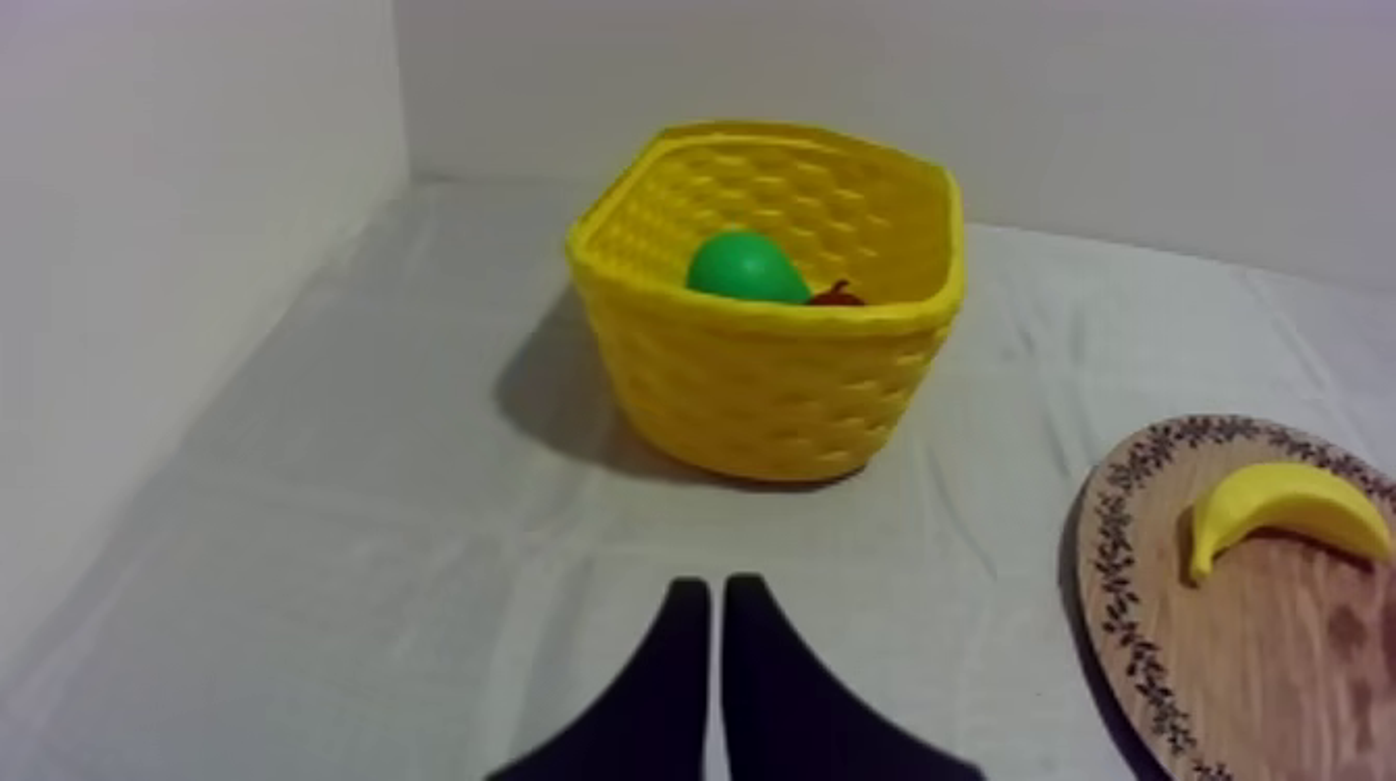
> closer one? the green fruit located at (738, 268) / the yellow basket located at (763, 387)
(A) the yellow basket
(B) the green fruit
(A)
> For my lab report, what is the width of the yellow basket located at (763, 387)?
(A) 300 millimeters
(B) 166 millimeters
(B)
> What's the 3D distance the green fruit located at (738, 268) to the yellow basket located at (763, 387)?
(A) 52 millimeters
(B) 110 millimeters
(B)
